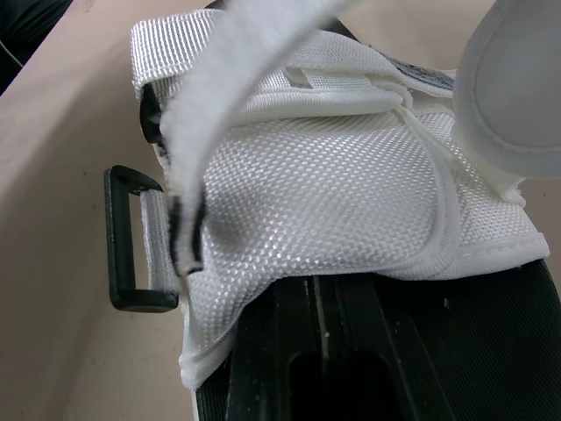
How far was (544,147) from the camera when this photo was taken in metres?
0.068

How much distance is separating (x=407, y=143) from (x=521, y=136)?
2.3 centimetres

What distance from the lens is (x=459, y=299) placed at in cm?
8.0

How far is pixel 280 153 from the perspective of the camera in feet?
0.245

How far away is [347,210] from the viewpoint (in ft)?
0.220

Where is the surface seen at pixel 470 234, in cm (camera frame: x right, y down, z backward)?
(4.3, 0.6, -7.7)

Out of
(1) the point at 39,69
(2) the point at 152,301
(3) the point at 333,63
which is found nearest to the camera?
(2) the point at 152,301

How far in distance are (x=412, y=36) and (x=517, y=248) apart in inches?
5.98

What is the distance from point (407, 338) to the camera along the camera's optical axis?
57 millimetres

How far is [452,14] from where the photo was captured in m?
0.200

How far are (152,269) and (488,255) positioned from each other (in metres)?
0.074

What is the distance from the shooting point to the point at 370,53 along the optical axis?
0.324ft

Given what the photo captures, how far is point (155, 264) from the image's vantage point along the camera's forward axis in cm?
7.2

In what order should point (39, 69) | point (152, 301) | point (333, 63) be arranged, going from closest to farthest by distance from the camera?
point (152, 301)
point (333, 63)
point (39, 69)

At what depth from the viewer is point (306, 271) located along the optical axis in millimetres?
61

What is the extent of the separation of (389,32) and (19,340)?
219 mm

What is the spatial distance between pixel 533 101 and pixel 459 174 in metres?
0.022

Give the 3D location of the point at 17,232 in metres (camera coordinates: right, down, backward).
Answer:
(-0.100, 0.009, -0.132)

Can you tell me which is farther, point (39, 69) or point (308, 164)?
point (39, 69)

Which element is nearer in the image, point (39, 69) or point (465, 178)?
point (465, 178)

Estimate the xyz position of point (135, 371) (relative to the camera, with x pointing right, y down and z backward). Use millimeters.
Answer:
(-40, 45, -96)

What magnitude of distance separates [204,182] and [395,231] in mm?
40
